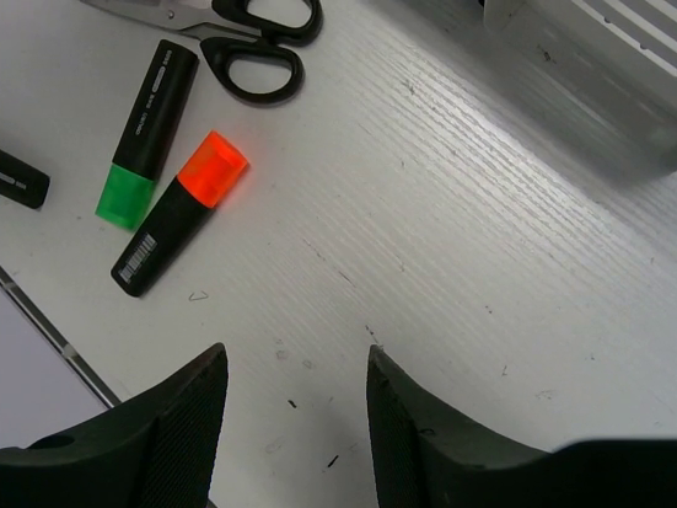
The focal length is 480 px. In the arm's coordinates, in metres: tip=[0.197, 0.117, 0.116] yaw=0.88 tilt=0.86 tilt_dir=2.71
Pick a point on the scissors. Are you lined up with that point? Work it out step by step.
Scissors: at (232, 33)
Where the gripper would land, going straight down: (364, 322)
Gap right in the picture ≈ -0.071 m
Gap up in the picture ≈ 0.153 m
Picture right, in the arm's axes = (cos(yaw), sin(yaw)) = (cos(0.88), sin(0.88)) = (0.637, 0.771)
Picture up, in the arm's axes = (-sin(yaw), cos(yaw)) = (-0.771, 0.637)
Move = gap right × picture right + gap up × picture up = -0.071 × (0.637, 0.771) + 0.153 × (-0.771, 0.637) = (-0.163, 0.043) m
Goal = tip + move = (0.197, 0.117) + (-0.163, 0.043) = (0.034, 0.160) m
Length of the move = √((-0.163)² + 0.043²) = 0.169 m
Lined up (within 0.02 m)? 0.169 ≥ 0.02, so no
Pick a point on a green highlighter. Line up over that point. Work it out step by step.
Green highlighter: at (150, 129)
Where the gripper would land, going straight down: (364, 322)
Gap right in the picture ≈ -0.117 m
Gap up in the picture ≈ 0.104 m
Picture right, in the arm's axes = (cos(yaw), sin(yaw)) = (cos(0.88), sin(0.88)) = (0.637, 0.771)
Picture up, in the arm's axes = (-sin(yaw), cos(yaw)) = (-0.771, 0.637)
Move = gap right × picture right + gap up × picture up = -0.117 × (0.637, 0.771) + 0.104 × (-0.771, 0.637) = (-0.155, -0.024) m
Goal = tip + move = (0.197, 0.117) + (-0.155, -0.024) = (0.042, 0.093) m
Length of the move = √((-0.155)² + (-0.024)²) = 0.157 m
Lined up to begin with (within 0.02 m)? 0.157 ≥ 0.02, so no
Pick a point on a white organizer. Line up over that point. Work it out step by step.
White organizer: at (630, 55)
Where the gripper would land, going straight down: (364, 322)
Gap right in the picture ≈ 0.108 m
Gap up in the picture ≈ 0.106 m
Picture right, in the arm's axes = (cos(yaw), sin(yaw)) = (cos(0.88), sin(0.88)) = (0.637, 0.771)
Picture up, in the arm's axes = (-sin(yaw), cos(yaw)) = (-0.771, 0.637)
Move = gap right × picture right + gap up × picture up = 0.108 × (0.637, 0.771) + 0.106 × (-0.771, 0.637) = (-0.013, 0.151) m
Goal = tip + move = (0.197, 0.117) + (-0.013, 0.151) = (0.184, 0.268) m
Length of the move = √((-0.013)² + 0.151²) = 0.152 m
Lined up to begin with (within 0.02 m)? 0.152 ≥ 0.02, so no
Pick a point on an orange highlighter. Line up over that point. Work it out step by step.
Orange highlighter: at (215, 166)
Where the gripper would land, going straight down: (364, 322)
Gap right in the picture ≈ -0.078 m
Gap up in the picture ≈ 0.081 m
Picture right, in the arm's axes = (cos(yaw), sin(yaw)) = (cos(0.88), sin(0.88)) = (0.637, 0.771)
Picture up, in the arm's axes = (-sin(yaw), cos(yaw)) = (-0.771, 0.637)
Move = gap right × picture right + gap up × picture up = -0.078 × (0.637, 0.771) + 0.081 × (-0.771, 0.637) = (-0.112, -0.009) m
Goal = tip + move = (0.197, 0.117) + (-0.112, -0.009) = (0.085, 0.108) m
Length of the move = √((-0.112)² + (-0.009)²) = 0.112 m
Lined up to begin with (within 0.02 m)? 0.112 ≥ 0.02, so no
